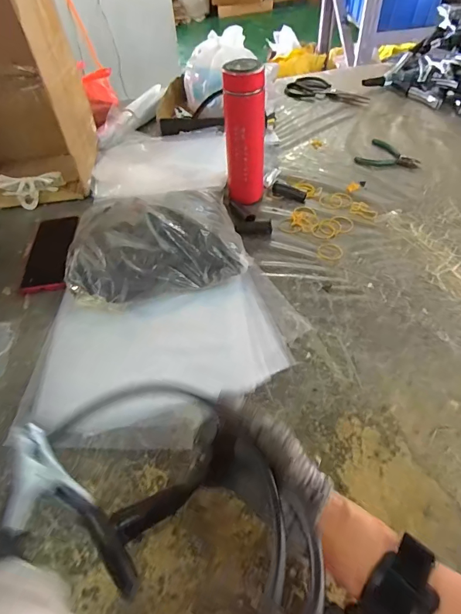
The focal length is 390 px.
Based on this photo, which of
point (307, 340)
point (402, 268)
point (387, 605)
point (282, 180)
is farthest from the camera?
point (282, 180)

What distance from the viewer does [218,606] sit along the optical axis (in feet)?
1.203

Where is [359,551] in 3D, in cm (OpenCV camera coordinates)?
(9.0, 17.0, 30.1)

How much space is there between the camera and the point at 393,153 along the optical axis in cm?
78.0

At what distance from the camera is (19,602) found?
0.224 m

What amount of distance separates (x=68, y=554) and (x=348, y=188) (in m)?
0.671

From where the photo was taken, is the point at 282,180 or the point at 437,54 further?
the point at 437,54

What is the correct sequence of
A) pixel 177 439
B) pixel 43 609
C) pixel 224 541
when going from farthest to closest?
pixel 177 439 > pixel 224 541 > pixel 43 609

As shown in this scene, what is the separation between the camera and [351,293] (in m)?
0.566

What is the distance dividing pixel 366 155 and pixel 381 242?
0.872 ft

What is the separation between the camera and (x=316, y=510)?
307 mm

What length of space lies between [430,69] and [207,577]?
1.124 metres

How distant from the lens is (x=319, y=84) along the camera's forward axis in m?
0.990

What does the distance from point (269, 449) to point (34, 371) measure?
13.34 inches

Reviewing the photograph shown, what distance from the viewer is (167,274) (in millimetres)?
558

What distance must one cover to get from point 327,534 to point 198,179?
0.632 meters

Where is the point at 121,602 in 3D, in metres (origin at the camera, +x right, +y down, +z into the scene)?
(-0.095, 0.251, 0.367)

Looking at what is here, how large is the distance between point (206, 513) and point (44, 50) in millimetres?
667

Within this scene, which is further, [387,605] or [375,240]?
[375,240]

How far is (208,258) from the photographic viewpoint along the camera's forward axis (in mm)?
554

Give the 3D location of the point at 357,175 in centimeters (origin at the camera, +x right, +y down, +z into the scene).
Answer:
(24.3, -25.7, 74.0)

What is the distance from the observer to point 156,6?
4.334ft
